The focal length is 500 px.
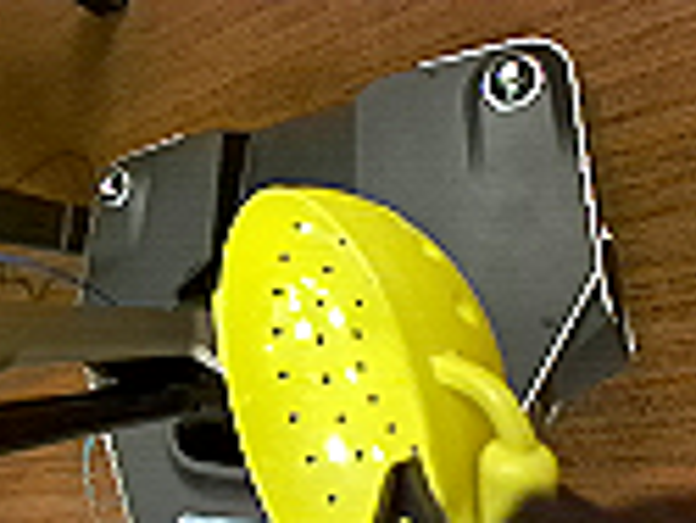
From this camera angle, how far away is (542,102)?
17.72 inches

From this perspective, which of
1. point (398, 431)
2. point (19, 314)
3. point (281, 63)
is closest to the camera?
point (398, 431)

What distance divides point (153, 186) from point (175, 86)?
40.7cm

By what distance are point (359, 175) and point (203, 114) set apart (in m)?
0.541

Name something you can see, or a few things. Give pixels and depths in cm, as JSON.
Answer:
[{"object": "yellow-green bowl", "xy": [331, 364], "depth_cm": 20.9}]

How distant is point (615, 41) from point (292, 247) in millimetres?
552

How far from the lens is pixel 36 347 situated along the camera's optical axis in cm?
30.7

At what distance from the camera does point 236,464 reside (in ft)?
1.684

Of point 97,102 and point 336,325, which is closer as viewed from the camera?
point 336,325

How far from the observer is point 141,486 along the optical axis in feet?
1.943

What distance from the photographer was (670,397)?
1.729 ft

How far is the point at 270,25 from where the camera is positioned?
3.016 ft

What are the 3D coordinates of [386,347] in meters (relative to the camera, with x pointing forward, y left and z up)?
(0.199, -0.016, -0.034)

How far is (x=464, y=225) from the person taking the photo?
461 mm

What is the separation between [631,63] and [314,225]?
544 millimetres

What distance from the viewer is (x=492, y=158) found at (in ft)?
1.523

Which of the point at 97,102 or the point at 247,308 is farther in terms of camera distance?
the point at 97,102

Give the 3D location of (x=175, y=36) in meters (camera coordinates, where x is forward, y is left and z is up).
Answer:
(1.032, 0.339, 0.448)
